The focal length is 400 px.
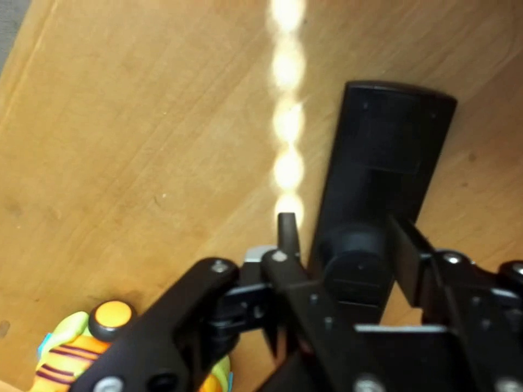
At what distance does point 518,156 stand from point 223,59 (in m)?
0.15

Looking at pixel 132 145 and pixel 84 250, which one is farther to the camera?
pixel 84 250

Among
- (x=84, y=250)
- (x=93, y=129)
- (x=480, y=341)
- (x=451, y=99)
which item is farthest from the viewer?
(x=84, y=250)

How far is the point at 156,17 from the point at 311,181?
109mm

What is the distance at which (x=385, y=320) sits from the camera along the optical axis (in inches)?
10.13

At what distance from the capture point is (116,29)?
18.4cm

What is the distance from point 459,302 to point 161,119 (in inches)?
6.26

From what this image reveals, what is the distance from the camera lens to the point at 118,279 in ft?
0.84

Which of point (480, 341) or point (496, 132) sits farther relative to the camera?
point (496, 132)

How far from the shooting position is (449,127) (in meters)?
0.20

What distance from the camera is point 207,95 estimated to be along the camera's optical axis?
0.642ft

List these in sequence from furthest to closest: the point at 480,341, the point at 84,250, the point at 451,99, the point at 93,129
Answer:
the point at 84,250 → the point at 93,129 → the point at 451,99 → the point at 480,341

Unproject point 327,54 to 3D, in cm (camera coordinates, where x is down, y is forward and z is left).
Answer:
(-6.5, 18.3, -3.0)

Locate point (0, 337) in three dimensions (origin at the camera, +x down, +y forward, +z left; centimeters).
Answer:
(10.2, 29.0, 18.8)

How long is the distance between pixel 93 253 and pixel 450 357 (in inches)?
8.48

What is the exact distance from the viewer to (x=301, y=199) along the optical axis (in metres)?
0.22

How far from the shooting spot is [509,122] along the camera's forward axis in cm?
19.2

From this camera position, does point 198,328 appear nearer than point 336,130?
Yes

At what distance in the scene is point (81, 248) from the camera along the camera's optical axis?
24.5 centimetres

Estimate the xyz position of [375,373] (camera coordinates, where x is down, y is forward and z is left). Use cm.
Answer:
(3.2, 7.2, -2.1)

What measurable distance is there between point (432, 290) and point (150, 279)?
0.603 feet

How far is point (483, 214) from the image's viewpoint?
0.22 metres

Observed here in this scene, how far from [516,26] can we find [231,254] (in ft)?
0.59
